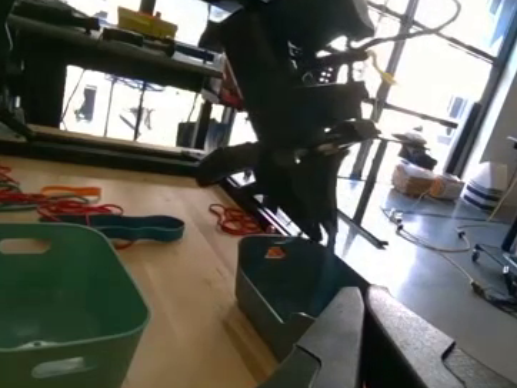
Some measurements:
The gripper must shift which way to line up with the teal basket at pixel 46,305, left or right? -> Left.
How far must the end effector move forward until its tips are level with the teal basket at pixel 46,305? -> 21.9 cm more.
